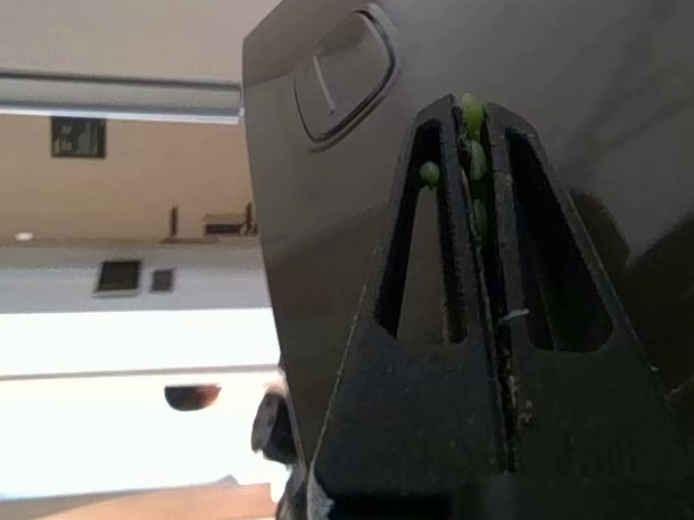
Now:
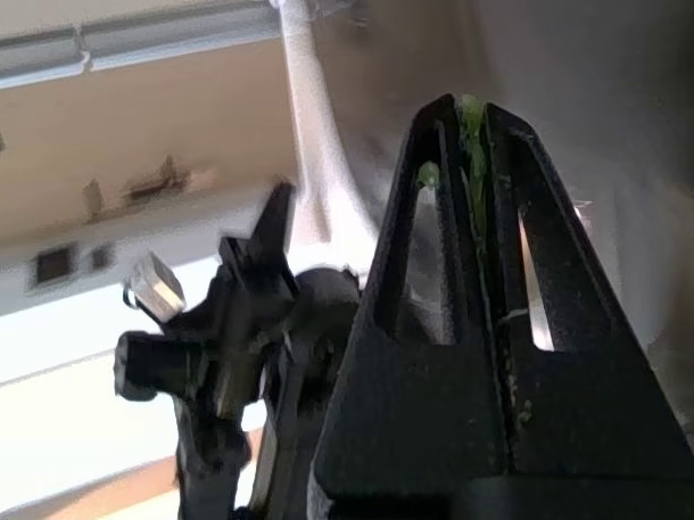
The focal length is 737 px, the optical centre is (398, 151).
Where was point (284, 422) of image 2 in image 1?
hidden
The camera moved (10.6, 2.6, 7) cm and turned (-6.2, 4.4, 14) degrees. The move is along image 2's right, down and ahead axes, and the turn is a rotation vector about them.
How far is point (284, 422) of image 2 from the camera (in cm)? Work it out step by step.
Match in image 1: hidden, so can't triangulate
Depth by eye: about 62.7 cm
